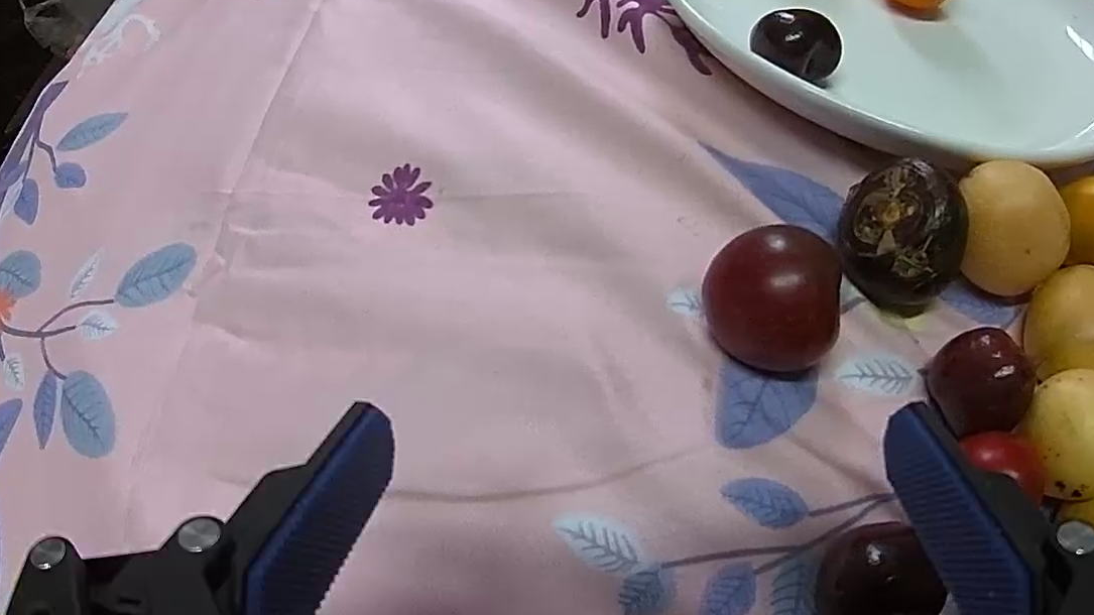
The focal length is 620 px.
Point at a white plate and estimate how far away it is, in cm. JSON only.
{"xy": [1019, 71], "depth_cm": 25.7}
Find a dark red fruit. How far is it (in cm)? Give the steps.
Location: (773, 279)
Opposite edges: (771, 225), (771, 372)
Size in the image = 372 - 225 = 147 px
Actual size: about 4.0 cm
Distance = focal length * actual size / size in the image = 620 * 4.0 / 147 = 16.9 cm
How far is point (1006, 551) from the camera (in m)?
0.065
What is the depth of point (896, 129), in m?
0.188
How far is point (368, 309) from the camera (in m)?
0.186
